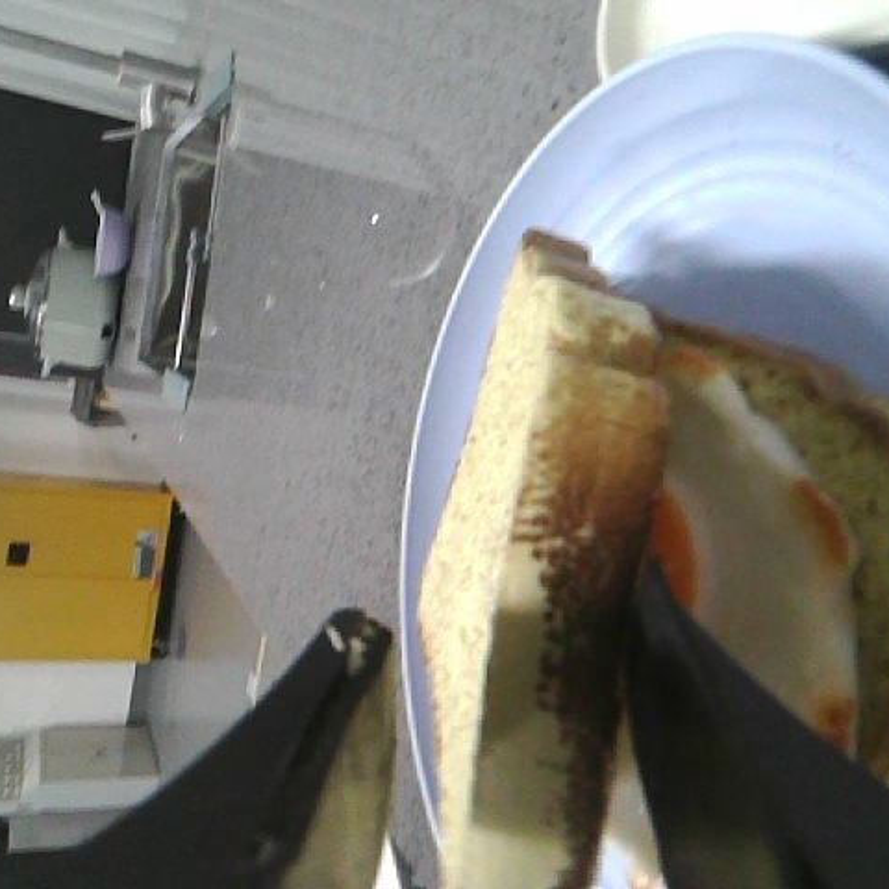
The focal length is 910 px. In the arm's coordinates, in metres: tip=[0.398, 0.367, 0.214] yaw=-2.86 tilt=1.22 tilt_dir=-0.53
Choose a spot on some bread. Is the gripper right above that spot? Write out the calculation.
Bread: pixel (539, 558)
Spot straight below the gripper: (850, 690)
Error right in the picture ≈ 0.016 m (as if seen from straight overhead; perspective puts the point's pixel left of the landing spot)
Error up in the picture ≈ 0.011 m
Picture right, in the arm's axes = (cos(yaw), sin(yaw)) = (cos(-2.86), sin(-2.86)) = (-0.961, -0.278)
Picture up, in the arm's axes = (-sin(yaw), cos(yaw)) = (0.278, -0.961)
Move = error right × picture right + error up × picture up = 0.016 × (-0.961, -0.278) + 0.011 × (0.278, -0.961) = (-0.012, -0.015) m
New position = tip + move = (0.398, 0.367) + (-0.012, -0.015) = (0.386, 0.352) m
Distance to move = √((-0.012)² + (-0.015)²) = 0.019 m
Lined up (within 0.02 m)? 0.019 < 0.02, so yes
